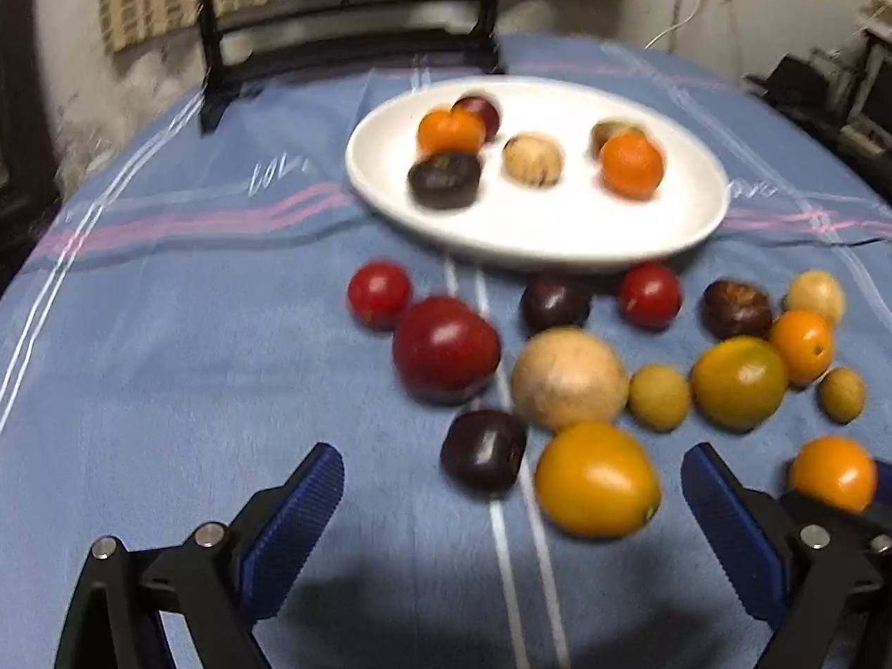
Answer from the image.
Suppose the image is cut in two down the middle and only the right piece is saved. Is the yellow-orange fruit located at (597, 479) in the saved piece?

yes

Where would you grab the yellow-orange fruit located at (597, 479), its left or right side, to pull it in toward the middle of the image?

left

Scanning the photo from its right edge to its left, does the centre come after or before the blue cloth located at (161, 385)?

before

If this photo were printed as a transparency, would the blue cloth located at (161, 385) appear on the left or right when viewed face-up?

left

